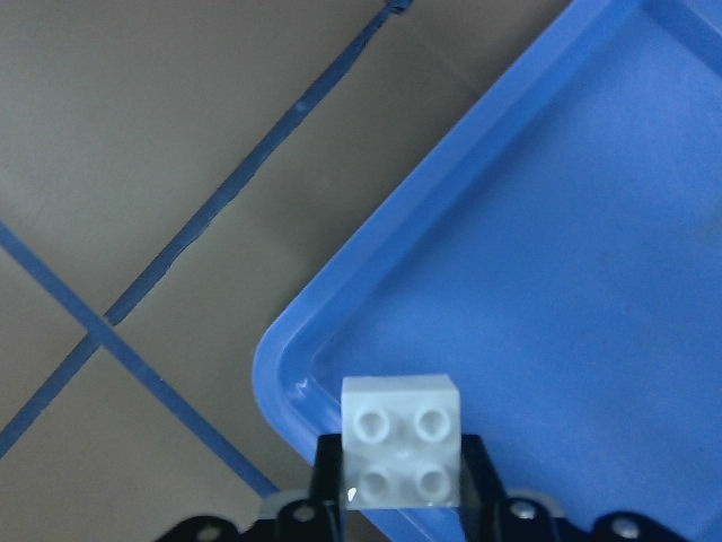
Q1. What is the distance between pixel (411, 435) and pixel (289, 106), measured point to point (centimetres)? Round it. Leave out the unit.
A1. 19

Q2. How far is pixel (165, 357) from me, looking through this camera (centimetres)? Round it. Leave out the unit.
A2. 28

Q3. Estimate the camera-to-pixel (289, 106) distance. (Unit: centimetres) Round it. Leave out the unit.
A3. 27

